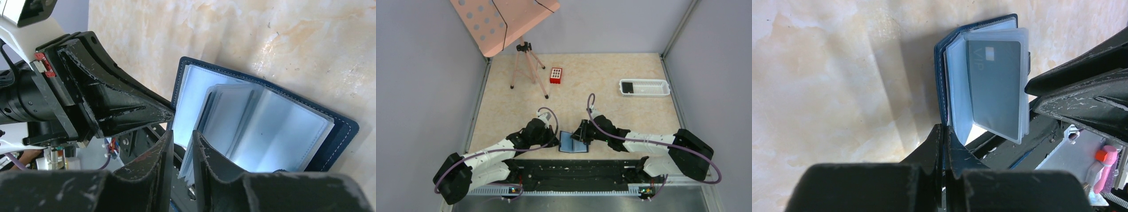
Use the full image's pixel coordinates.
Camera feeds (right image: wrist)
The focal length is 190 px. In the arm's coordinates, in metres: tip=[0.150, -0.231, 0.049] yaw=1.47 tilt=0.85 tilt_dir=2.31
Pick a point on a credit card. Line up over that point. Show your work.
Credit card: pixel (995, 83)
Spot straight below the gripper: (918, 117)
Gap right in the image ≈ 0.051 m
Gap up in the image ≈ 0.032 m
Image right, in the arm's axes = (cos(yaw), sin(yaw)) = (cos(1.47), sin(1.47)) = (0.101, 0.995)
Image up, in the arm's axes = (-sin(yaw), cos(yaw)) = (-0.995, 0.101)
Move = gap right × image right + gap up × image up = 0.051 × (0.101, 0.995) + 0.032 × (-0.995, 0.101) = (-0.027, 0.054) m
Goal = tip + move = (0.150, -0.231) + (-0.027, 0.054) = (0.123, -0.177) m
Distance to move = √((-0.027)² + 0.054²) = 0.060 m
Lined up to begin with (within 0.02 m)? 0.060 ≥ 0.02, so no
